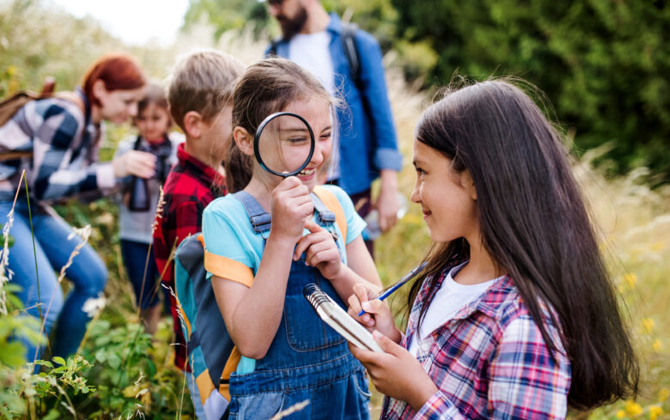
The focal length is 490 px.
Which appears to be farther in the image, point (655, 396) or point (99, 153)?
point (99, 153)

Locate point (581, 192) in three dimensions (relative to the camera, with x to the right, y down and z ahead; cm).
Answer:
(72, -5, 144)

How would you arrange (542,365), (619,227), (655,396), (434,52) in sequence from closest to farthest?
(542,365)
(655,396)
(619,227)
(434,52)

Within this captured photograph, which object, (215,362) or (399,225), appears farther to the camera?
(399,225)

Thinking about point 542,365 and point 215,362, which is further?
point 215,362

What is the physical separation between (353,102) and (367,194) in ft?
1.95

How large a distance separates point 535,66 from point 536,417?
11238mm

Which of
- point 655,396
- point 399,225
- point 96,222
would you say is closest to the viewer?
point 655,396

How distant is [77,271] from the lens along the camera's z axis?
106 inches

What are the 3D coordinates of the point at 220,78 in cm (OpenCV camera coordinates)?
(-52, -59, 224)

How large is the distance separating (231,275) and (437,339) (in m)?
0.62

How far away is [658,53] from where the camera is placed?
8.65 meters

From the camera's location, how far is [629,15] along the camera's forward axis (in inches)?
346

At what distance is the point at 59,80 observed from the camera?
563 centimetres

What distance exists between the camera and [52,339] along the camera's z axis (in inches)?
107

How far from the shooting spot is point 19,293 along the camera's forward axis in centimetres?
237

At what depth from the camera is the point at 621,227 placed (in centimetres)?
605

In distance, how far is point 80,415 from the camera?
1.90 m

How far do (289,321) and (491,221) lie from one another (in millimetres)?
650

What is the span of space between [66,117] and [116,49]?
4.97m

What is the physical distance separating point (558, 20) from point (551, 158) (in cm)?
1093

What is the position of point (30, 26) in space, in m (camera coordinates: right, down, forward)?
(-3.21, -1.93, 5.21)

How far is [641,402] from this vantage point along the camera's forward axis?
10.5 ft
